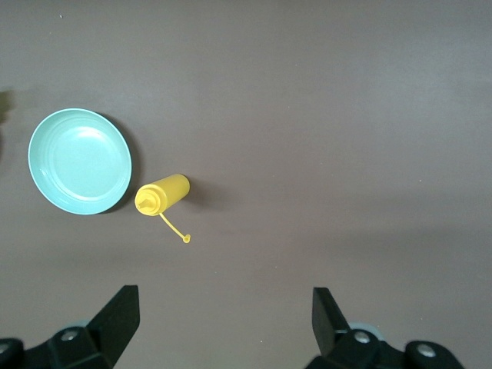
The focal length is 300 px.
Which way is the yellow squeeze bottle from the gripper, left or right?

left

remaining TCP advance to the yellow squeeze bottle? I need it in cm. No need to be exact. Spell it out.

twenty-seven centimetres

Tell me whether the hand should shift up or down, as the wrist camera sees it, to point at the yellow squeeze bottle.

up

